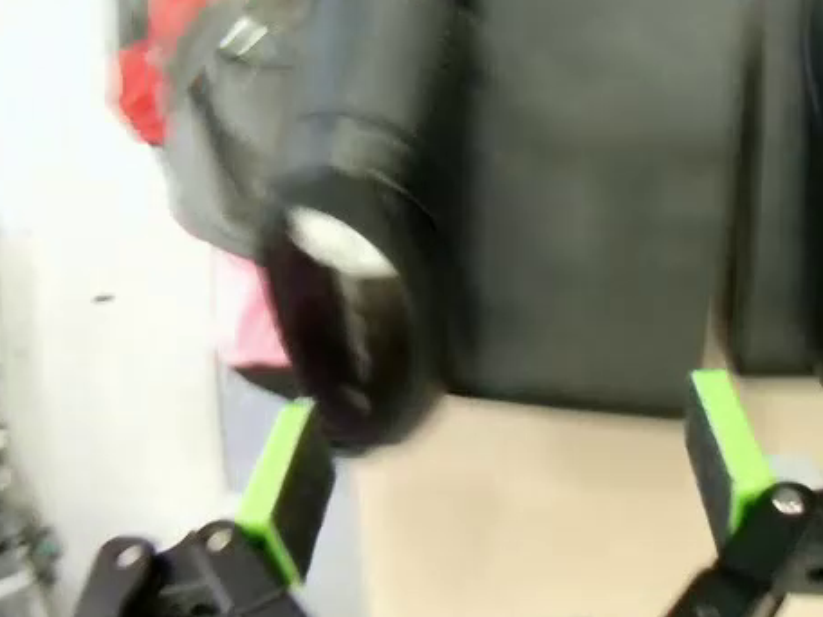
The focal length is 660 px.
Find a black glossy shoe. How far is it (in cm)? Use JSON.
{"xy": [343, 123], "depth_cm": 22.9}
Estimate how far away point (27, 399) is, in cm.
172.6
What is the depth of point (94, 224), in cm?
165.8
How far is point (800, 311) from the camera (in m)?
0.28
